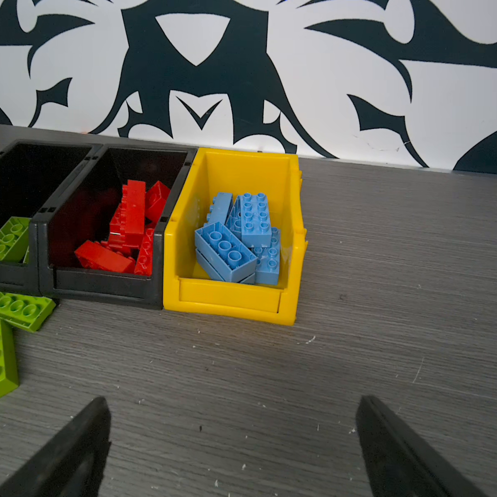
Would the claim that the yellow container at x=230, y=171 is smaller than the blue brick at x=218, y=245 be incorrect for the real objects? yes
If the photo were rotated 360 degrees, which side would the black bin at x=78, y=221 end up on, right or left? left
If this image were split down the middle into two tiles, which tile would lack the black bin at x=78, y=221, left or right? right
